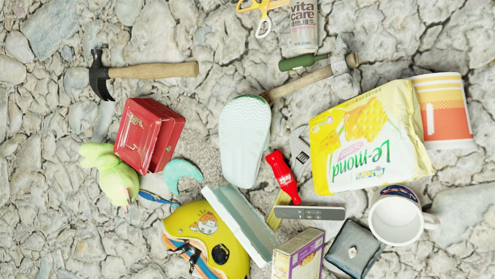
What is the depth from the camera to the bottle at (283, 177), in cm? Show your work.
Edge pixels: (271, 152), (299, 204)
Physical size across the line of sight ≈ 12.2 cm
Size in pixels = √((299 - 271)² + (204 - 152)²) = 59 px
Focal length ≈ 350 px
Depth = focal length · physical size / size in pixels = 350 · 12.2 / 59 = 72.4 cm
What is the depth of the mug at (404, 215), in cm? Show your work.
Edge pixels: (374, 192), (417, 239)
Physical size across the line of sight ≈ 11.8 cm
Size in pixels = √((417 - 374)² + (239 - 192)²) = 64 px
Depth = focal length · physical size / size in pixels = 350 · 11.8 / 64 = 64.5 cm
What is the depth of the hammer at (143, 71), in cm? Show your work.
Edge pixels: (92, 62), (197, 75)
Physical size across the line of sight ≈ 25.9 cm
Size in pixels = √((197 - 92)² + (75 - 62)²) = 106 px
Depth = focal length · physical size / size in pixels = 350 · 25.9 / 106 = 85.5 cm
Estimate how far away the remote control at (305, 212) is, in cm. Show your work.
Edge pixels: (273, 211), (345, 214)
Physical size across the line of sight ≈ 15.1 cm
Size in pixels = √((345 - 273)² + (214 - 211)²) = 72 px
Depth = focal length · physical size / size in pixels = 350 · 15.1 / 72 = 73.4 cm
